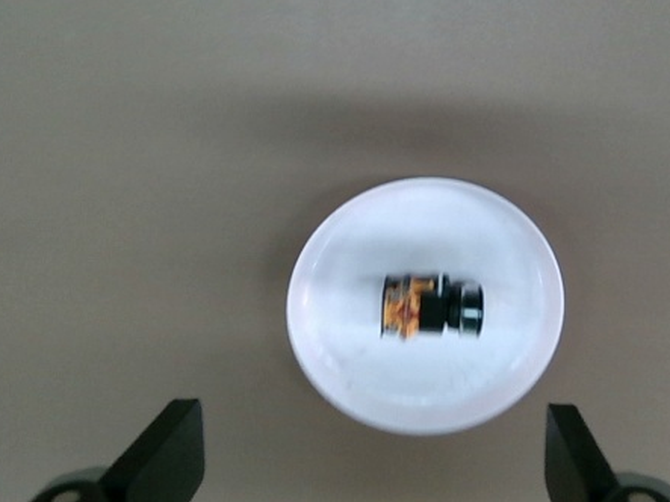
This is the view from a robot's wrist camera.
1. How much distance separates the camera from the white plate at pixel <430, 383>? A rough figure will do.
42 centimeters
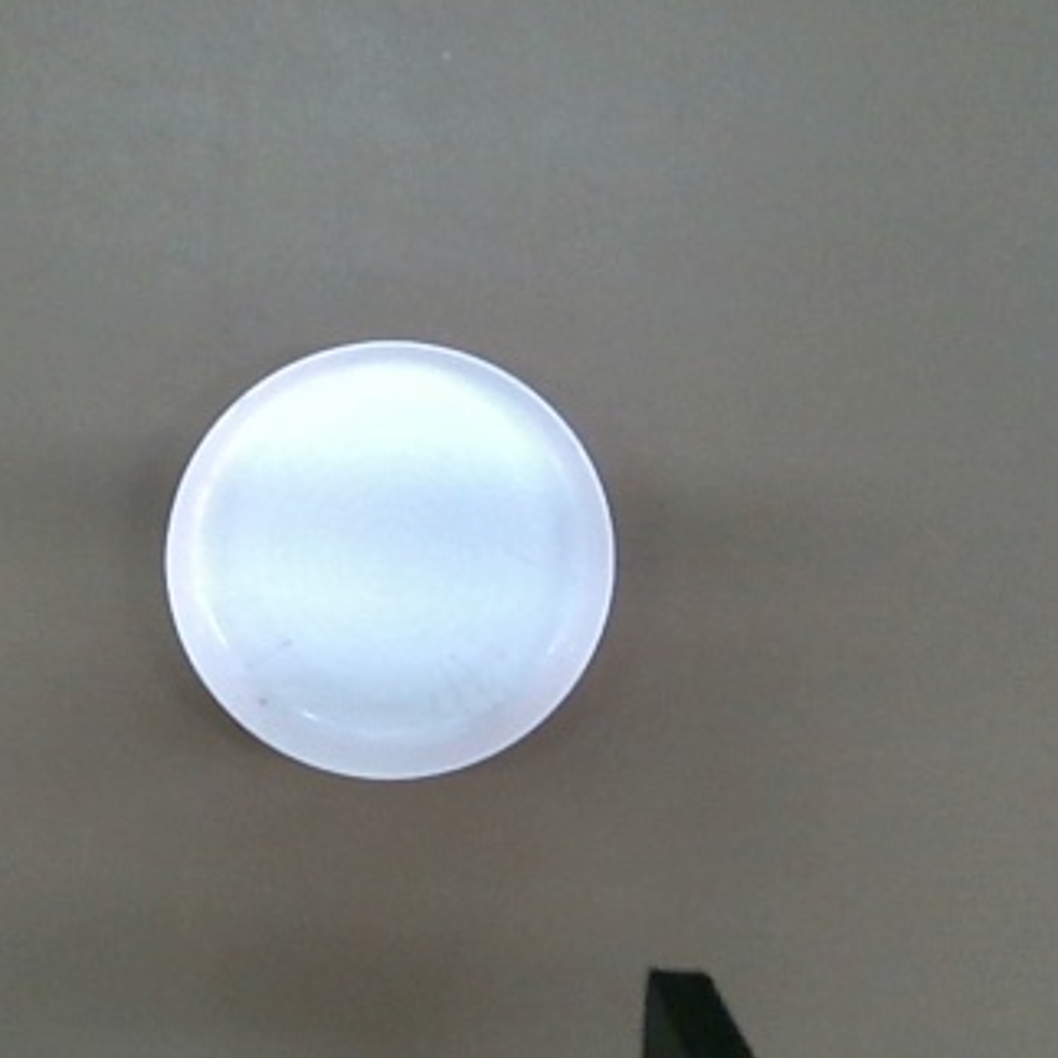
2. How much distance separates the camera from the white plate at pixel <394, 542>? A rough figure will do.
54 centimeters
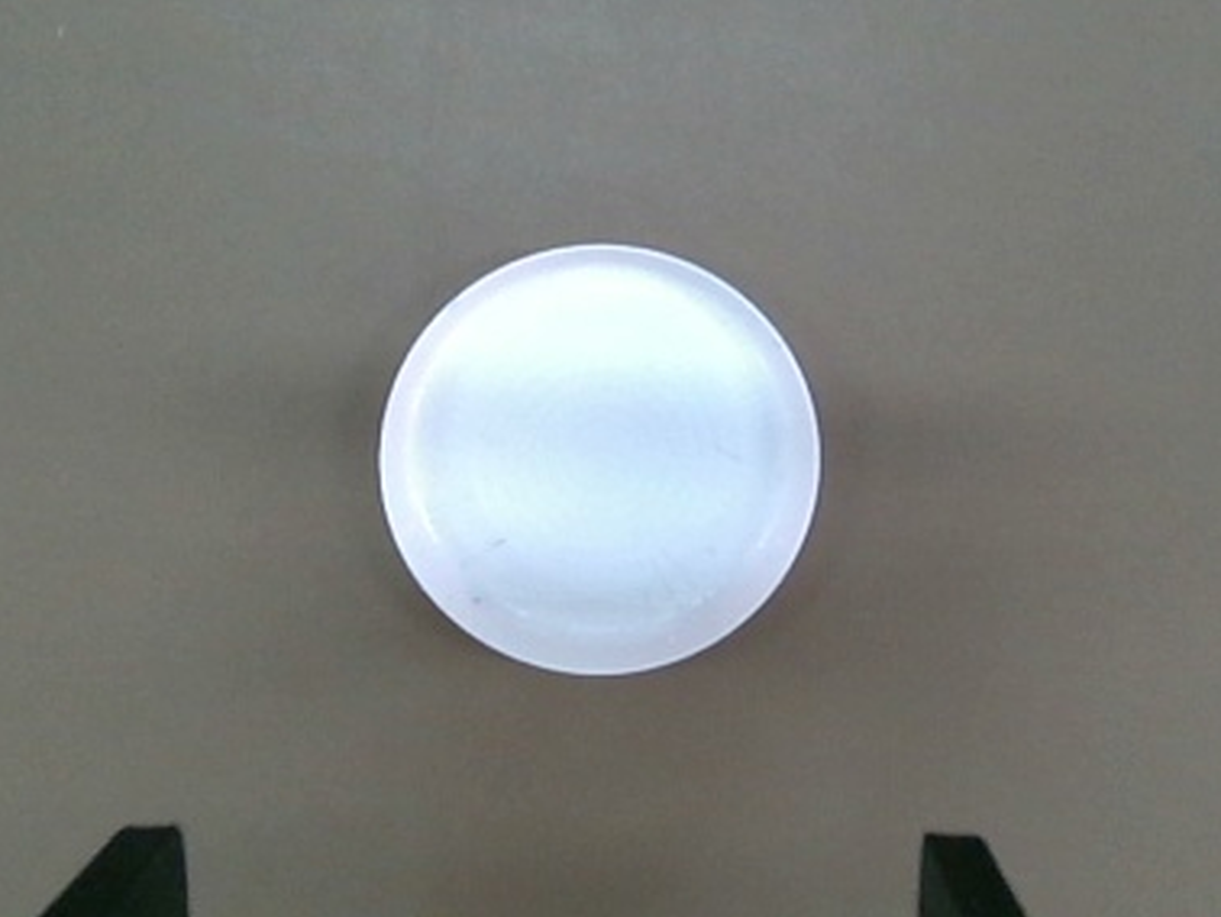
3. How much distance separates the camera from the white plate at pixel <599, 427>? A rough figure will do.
54 centimeters
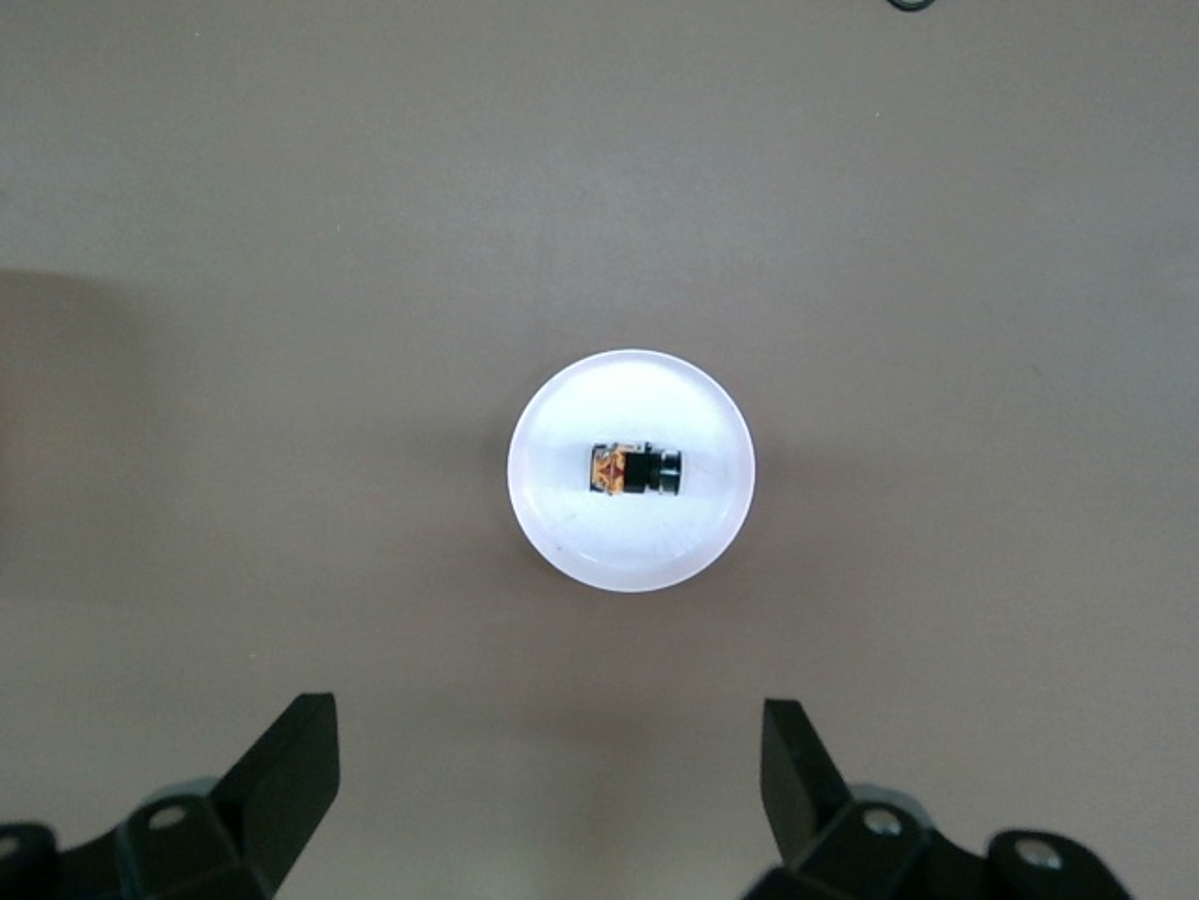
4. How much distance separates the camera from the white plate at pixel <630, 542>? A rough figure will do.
57 centimeters
